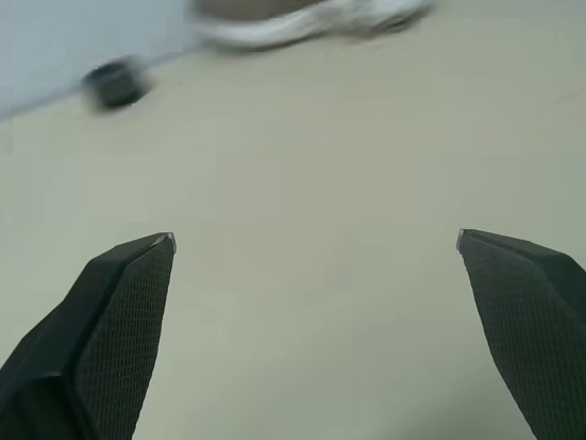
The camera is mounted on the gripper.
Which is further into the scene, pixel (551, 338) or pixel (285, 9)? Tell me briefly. It's pixel (285, 9).
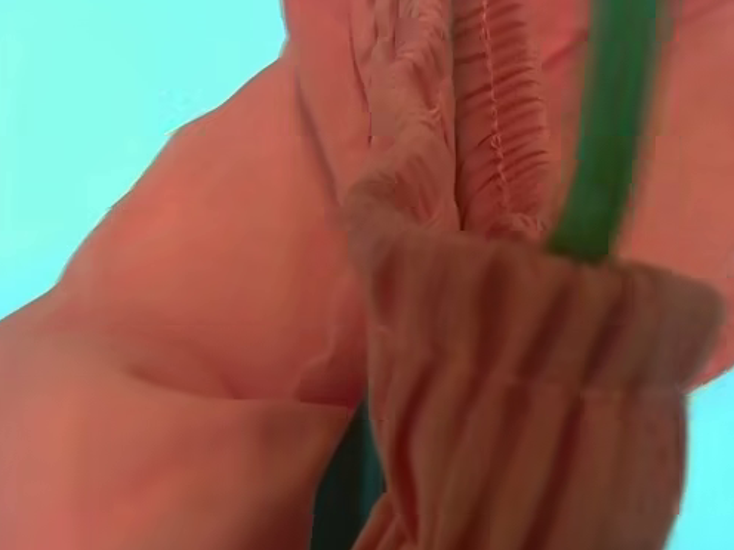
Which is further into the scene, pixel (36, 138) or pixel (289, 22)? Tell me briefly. It's pixel (36, 138).
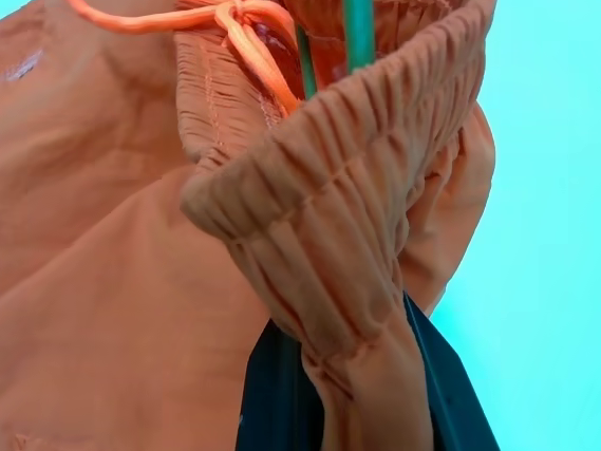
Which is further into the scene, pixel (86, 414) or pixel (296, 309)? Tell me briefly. It's pixel (86, 414).
